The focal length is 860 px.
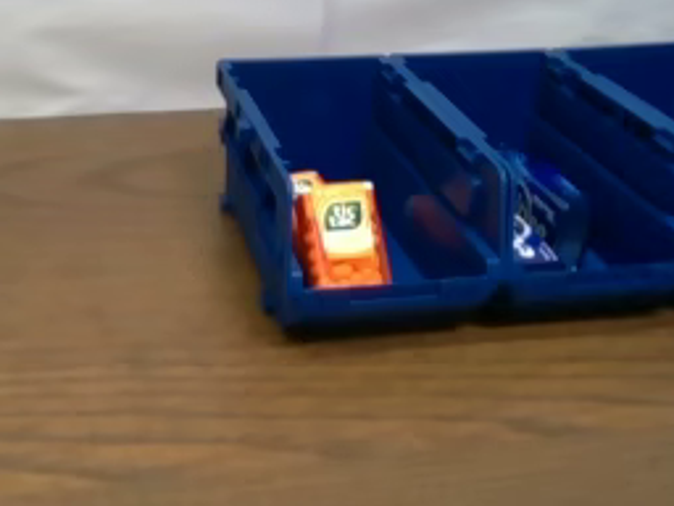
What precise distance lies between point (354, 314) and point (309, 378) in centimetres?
3.4

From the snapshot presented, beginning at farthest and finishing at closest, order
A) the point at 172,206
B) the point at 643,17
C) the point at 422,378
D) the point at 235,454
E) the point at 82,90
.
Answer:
the point at 643,17
the point at 82,90
the point at 172,206
the point at 422,378
the point at 235,454

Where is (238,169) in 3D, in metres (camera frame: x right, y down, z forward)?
(-0.052, -0.043, 0.445)

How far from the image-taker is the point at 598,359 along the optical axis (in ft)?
1.378

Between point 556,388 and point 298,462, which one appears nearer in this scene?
point 298,462

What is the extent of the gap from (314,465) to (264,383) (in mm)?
50

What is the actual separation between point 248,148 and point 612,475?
0.706 ft

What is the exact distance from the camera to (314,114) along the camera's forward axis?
0.504 meters

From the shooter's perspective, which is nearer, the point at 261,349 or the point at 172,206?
the point at 261,349

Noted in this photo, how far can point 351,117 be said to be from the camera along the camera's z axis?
0.512 m

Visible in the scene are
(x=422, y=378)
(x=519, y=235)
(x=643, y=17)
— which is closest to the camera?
(x=422, y=378)

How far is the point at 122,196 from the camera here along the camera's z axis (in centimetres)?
50.0

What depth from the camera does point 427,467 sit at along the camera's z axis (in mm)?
346

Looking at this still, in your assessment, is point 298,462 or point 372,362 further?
point 372,362

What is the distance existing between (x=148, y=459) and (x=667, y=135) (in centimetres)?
28.6

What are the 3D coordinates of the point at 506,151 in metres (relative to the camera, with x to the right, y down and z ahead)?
(0.099, -0.062, 0.558)

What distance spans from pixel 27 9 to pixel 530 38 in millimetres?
366

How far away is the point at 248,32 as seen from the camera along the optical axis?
598 mm

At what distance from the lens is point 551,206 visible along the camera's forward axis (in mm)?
463

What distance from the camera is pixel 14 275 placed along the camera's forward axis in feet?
1.367

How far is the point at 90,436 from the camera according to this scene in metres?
0.332

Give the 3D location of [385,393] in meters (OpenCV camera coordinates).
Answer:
(0.019, 0.060, 0.380)

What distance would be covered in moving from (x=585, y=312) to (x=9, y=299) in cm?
28.1
